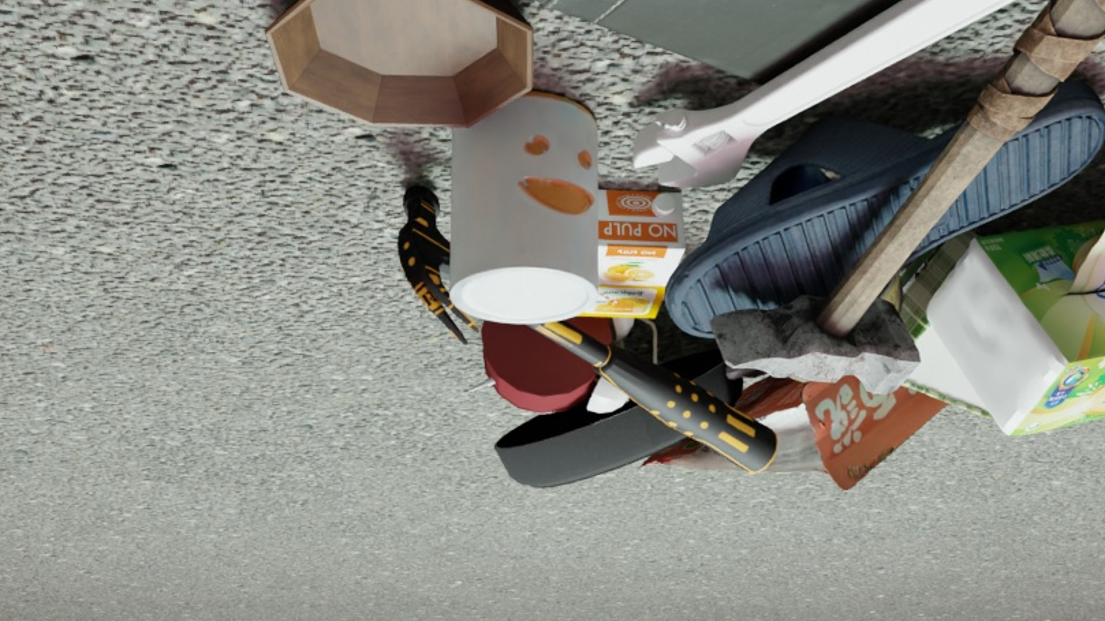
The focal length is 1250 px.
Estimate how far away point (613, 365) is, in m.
0.784
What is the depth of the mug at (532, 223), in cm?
68.9
